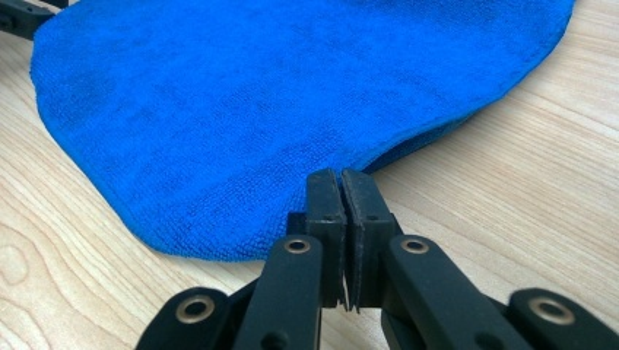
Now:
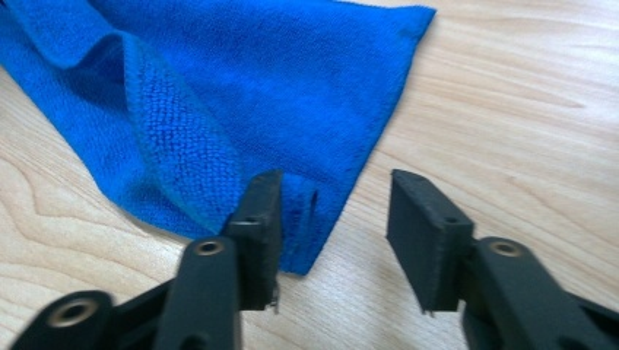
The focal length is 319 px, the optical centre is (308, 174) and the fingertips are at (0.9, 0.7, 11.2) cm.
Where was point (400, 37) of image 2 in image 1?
out of view
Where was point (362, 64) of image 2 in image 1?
[520, 11]
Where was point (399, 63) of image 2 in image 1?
[562, 8]
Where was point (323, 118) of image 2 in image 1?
[475, 60]
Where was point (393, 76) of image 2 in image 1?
[555, 19]
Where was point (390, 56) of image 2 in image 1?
[552, 2]
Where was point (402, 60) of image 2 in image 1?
[565, 6]
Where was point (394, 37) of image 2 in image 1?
out of view
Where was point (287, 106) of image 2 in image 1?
[438, 48]
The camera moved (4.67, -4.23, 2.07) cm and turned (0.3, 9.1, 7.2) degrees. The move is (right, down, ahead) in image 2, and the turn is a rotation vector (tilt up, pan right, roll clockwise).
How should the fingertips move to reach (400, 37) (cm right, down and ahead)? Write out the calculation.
In image 1: out of view, so can't triangulate
Estimated depth ~ 17.0 cm
Right of the camera = (x - centre x) * depth / focal length = (400 - 308) * 17.0 / 319 = 4.9 cm
Down from the camera = (y - centre y) * depth / focal length = (37 - 174) * 17.0 / 319 = -7.3 cm
Offset = (right, down, depth) - fingertips = (4.9, -7.3, 17.0) - (0.9, 0.7, 11.2) = (4.0, -8.0, 5.8) cm
Between the fingers? no
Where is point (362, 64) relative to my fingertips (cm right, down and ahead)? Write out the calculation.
In image 1: (520, 11)
Lens distortion: small
With the camera's turn undone = (520, 11) rotated by (-0.3, -9.1, -7.2) degrees = (434, 6)
Disparity in x = 434 - 362 = 72 px
Pixels from centre = 434 - 308 = 126 px
Depth = (focal length * move right - pixels from centre * move ahead) / disparity = (319 * 4.67 - 126 * 2.07) / 72 = (1489.73 - 260.82) / 72 = 1228.91 / 72 = 17.1 cm
Right of the camera = (x - centre x) * depth / focal length = (362 - 308) * 17.1 / 319 = 2.9 cm
Down from the camera = (y - centre y) * depth / focal length = (64 - 174) * 17.1 / 319 = -5.9 cm
Offset = (right, down, depth) - fingertips = (2.9, -5.9, 17.1) - (0.9, 0.7, 11.2) = (2.0, -6.6, 5.9) cm
Between the fingers? no
